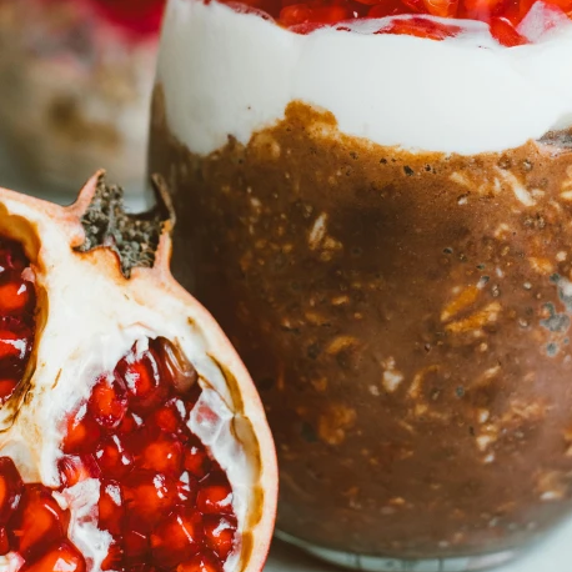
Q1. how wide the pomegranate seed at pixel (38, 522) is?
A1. 0.8 cm.

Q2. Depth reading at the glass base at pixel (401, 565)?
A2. 30.9 cm.

